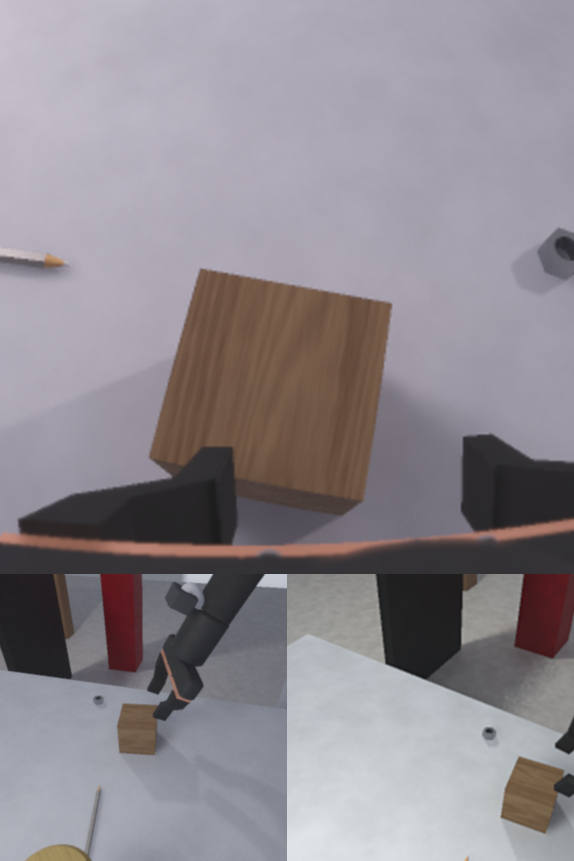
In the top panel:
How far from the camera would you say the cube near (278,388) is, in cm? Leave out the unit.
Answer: 16.9
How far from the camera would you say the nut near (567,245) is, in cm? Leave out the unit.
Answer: 25.5
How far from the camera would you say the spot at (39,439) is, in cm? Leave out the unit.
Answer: 22.0
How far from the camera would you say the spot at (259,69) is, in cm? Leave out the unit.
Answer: 30.4
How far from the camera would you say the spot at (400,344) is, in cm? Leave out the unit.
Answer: 23.9
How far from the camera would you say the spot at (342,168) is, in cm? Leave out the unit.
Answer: 27.6
